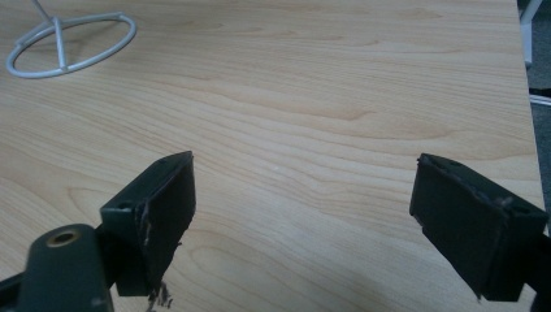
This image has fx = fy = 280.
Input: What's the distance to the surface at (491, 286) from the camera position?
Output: Somewhere near 6.6 cm.
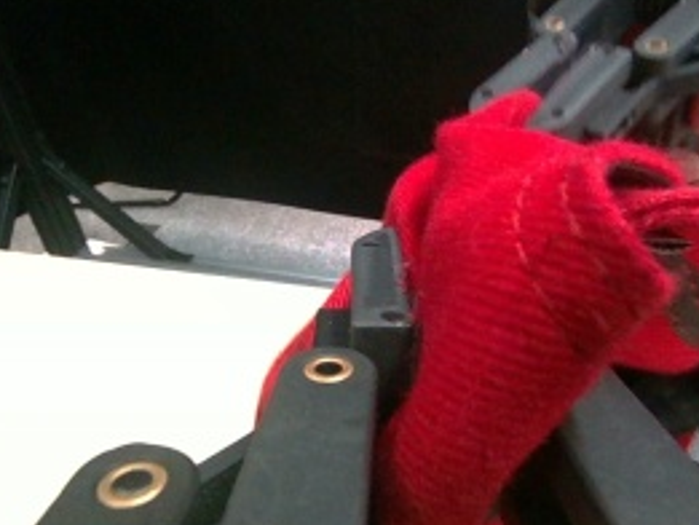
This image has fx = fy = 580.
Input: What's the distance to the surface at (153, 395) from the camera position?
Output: Somewhere near 44.6 cm.
